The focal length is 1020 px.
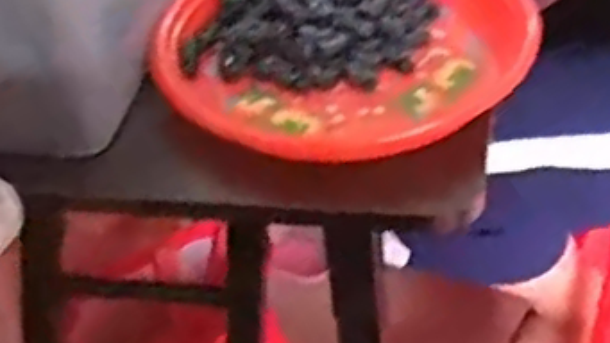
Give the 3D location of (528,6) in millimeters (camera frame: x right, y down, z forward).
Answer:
(149, -110, 673)

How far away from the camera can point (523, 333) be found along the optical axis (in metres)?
1.230

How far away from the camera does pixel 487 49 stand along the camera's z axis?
2.199 feet

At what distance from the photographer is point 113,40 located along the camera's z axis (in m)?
0.605

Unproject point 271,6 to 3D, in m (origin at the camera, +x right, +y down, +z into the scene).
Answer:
(-0.022, -0.111, 0.693)

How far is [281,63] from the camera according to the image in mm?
668

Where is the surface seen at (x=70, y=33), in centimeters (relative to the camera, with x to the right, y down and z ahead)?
(-12.5, -7.4, 56.0)

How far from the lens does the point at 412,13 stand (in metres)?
0.694

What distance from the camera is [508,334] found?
4.024 feet

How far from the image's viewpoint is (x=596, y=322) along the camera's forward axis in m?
1.155

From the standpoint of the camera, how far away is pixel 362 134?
2.020ft

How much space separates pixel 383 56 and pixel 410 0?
0.054m

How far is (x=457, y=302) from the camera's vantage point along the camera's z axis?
1.242 metres
